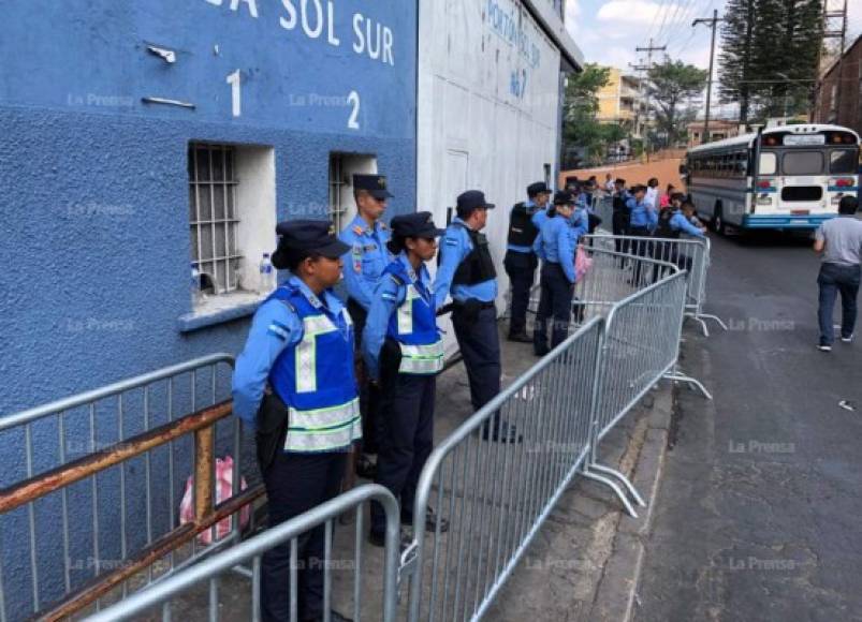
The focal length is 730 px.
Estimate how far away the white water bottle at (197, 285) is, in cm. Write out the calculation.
Edge pixels: (193, 261), (195, 307)
True size ≈ 27.8 cm
Size in the image = √((195 - 193)² + (307 - 261)²) = 46 px
Depth = focal length · true size / size in the image = 730 · 27.8 / 46 = 441.2 cm
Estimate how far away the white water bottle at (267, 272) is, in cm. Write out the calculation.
Edge pixels: (266, 252), (267, 293)
True size ≈ 27.1 cm
Size in the image = √((267 - 266)² + (293 - 252)²) = 41 px
Depth = focal length · true size / size in the image = 730 · 27.1 / 41 = 482.5 cm
